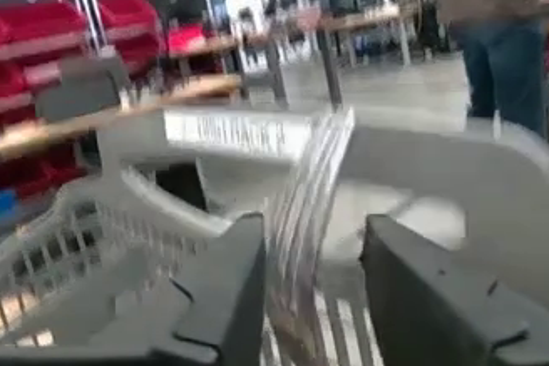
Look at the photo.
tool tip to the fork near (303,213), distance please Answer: 0.007 m.
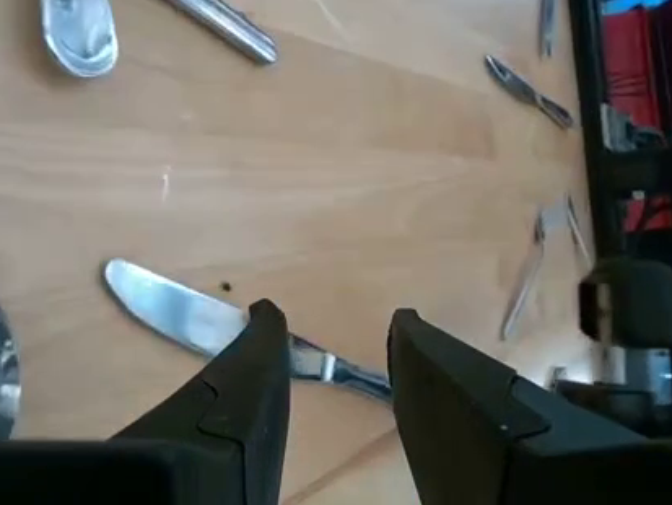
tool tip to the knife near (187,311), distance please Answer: 0.084 m.
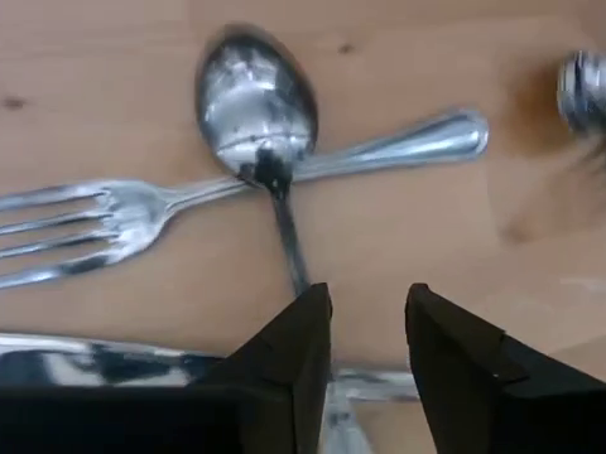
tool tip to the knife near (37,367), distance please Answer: 0.101 m.
